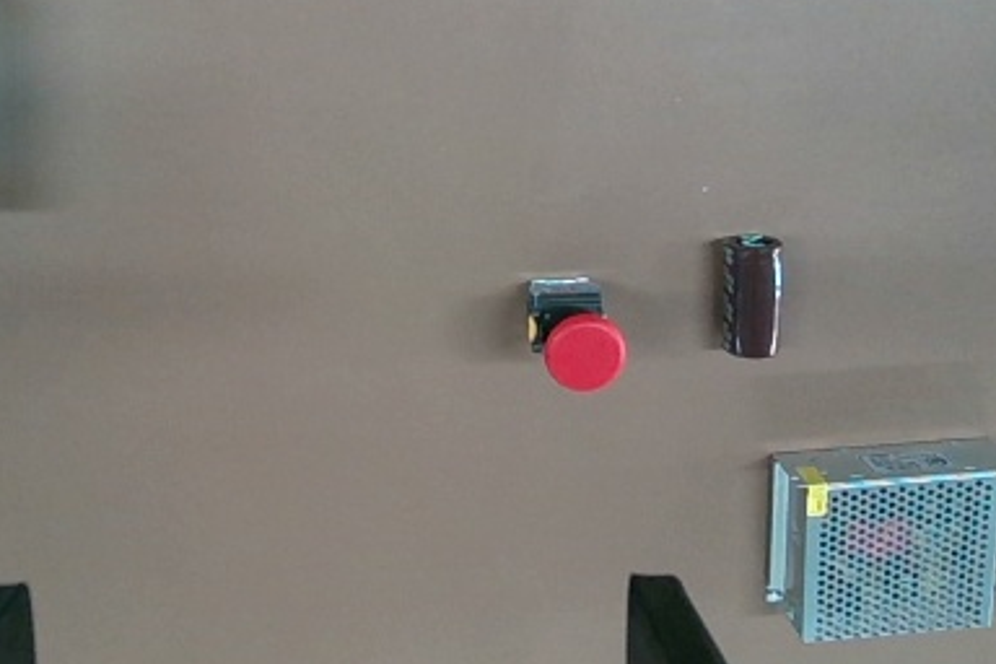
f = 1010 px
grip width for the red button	3.8cm
